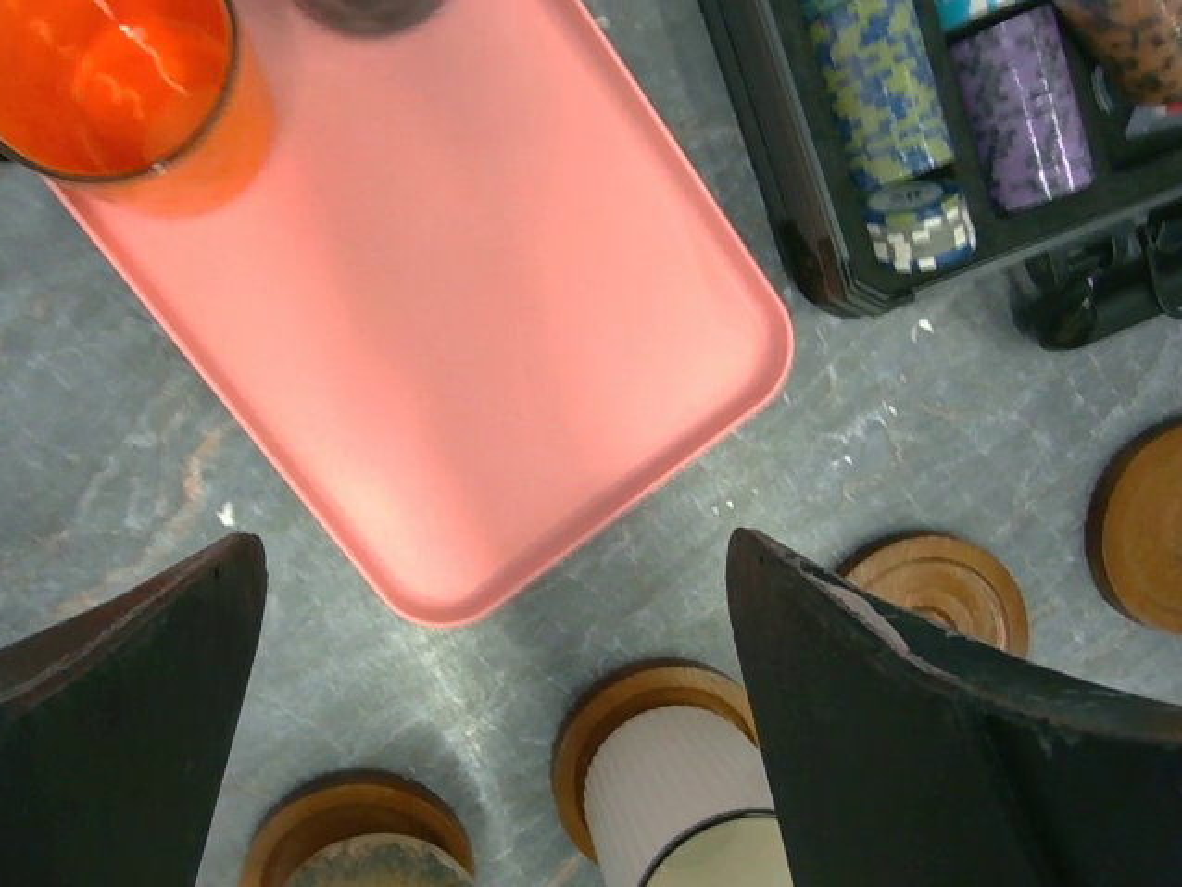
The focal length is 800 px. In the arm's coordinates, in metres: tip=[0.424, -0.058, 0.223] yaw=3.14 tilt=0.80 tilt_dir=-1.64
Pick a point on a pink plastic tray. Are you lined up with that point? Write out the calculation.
Pink plastic tray: at (482, 332)
Going straight down, the gripper lands at: (465, 447)
Error right in the image ≈ 0.008 m
Error up in the image ≈ 0.051 m
Image right, in the arm's axes = (cos(yaw), sin(yaw)) = (cos(3.14), sin(3.14)) = (-1.000, 0.002)
Image up, in the arm's axes = (-sin(yaw), cos(yaw)) = (-0.002, -1.000)
Move = error right × image right + error up × image up = 0.008 × (-1.000, 0.002) + 0.051 × (-0.002, -1.000) = (-0.008, -0.051) m
Goal = tip + move = (0.424, -0.058) + (-0.008, -0.051) = (0.416, -0.109) m
Length of the move = √((-0.008)² + (-0.051)²) = 0.052 m
Lined up (within 0.02 m)? 0.052 ≥ 0.02, so no
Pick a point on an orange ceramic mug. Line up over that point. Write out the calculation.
Orange ceramic mug: at (102, 82)
Going straight down, the gripper lands at: (465, 447)
Error right in the image ≈ -0.145 m
Error up in the image ≈ 0.152 m
Image right, in the arm's axes = (cos(yaw), sin(yaw)) = (cos(3.14), sin(3.14)) = (-1.000, 0.002)
Image up, in the arm's axes = (-sin(yaw), cos(yaw)) = (-0.002, -1.000)
Move = error right × image right + error up × image up = -0.145 × (-1.000, 0.002) + 0.152 × (-0.002, -1.000) = (0.145, -0.152) m
Goal = tip + move = (0.424, -0.058) + (0.145, -0.152) = (0.569, -0.210) m
Length of the move = √(0.145² + (-0.152)²) = 0.210 m
Already lined up (within 0.02 m)? 0.210 ≥ 0.02, so no
